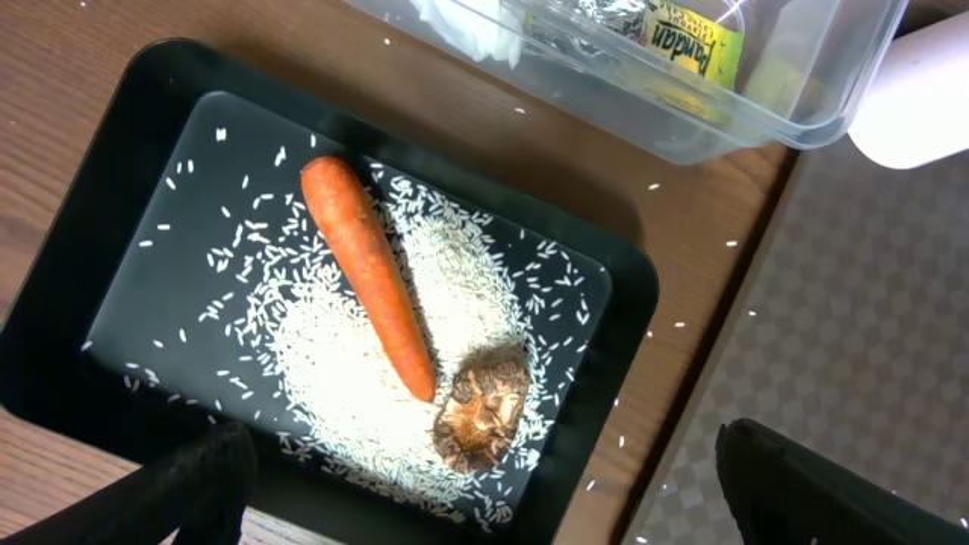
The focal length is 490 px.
Question: In which direction and by how much should the end effector translate sideways to align with the carrot at (x=335, y=196)? Say it as you would aloud.
Answer: left: seven centimetres

Question: Give the distance from the end effector fingertips to the black tray at (x=62, y=395). Say it as you would aloud.
Answer: twenty-five centimetres

Question: The white napkin at (x=470, y=29) — how much sideways and how much up or down to line up? Say it as you would aloud.
Answer: left: one centimetre and up: seven centimetres

Question: What distance is the carrot at (x=335, y=196) from the camera at? Say it as you would aloud.
Answer: twenty-four centimetres

